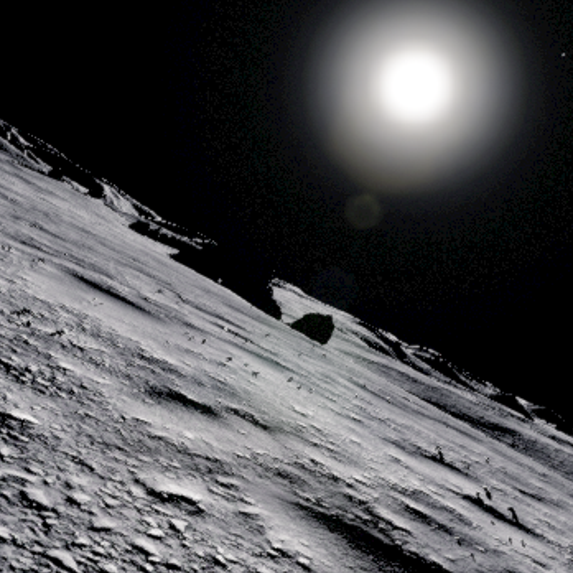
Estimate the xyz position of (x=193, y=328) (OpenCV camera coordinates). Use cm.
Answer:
(-90, 42, 560)

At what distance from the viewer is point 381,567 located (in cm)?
191

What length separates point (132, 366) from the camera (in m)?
3.10

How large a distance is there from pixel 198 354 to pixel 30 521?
9.64ft

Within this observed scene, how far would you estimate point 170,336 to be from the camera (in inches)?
178

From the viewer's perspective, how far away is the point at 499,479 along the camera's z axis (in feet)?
17.4

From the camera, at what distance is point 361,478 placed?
2.91 metres

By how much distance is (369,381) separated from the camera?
30.8 ft

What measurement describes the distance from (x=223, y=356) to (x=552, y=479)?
6.03 m

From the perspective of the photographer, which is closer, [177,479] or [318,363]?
[177,479]

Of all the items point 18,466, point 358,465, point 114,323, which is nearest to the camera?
point 18,466

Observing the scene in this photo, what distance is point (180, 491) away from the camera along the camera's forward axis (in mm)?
1831

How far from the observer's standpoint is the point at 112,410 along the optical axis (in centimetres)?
229

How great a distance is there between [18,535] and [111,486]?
1.30 ft

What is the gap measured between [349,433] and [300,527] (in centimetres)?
208

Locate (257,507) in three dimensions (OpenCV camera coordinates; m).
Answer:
(-0.08, 0.78, 1.96)

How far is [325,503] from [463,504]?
1574mm

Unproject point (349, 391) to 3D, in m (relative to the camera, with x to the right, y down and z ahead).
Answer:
(0.86, 1.32, 6.76)

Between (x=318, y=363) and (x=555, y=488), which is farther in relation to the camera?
(x=318, y=363)

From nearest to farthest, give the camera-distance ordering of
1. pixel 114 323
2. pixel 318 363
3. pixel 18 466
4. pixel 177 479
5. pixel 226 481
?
pixel 18 466 < pixel 177 479 < pixel 226 481 < pixel 114 323 < pixel 318 363

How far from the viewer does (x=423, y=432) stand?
20.5 ft

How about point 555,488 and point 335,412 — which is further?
point 555,488

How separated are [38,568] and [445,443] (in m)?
5.62
